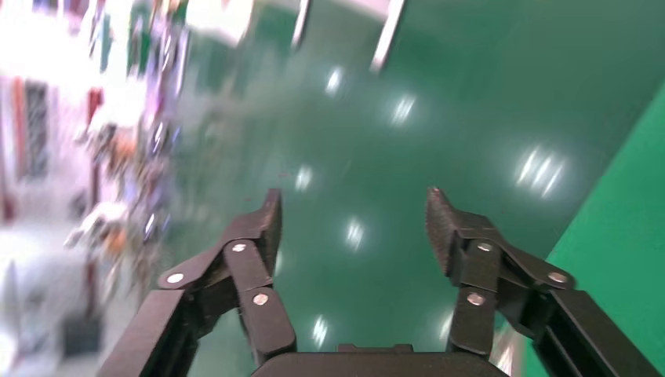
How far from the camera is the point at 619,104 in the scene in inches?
10.79

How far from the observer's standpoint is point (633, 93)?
26.8 centimetres
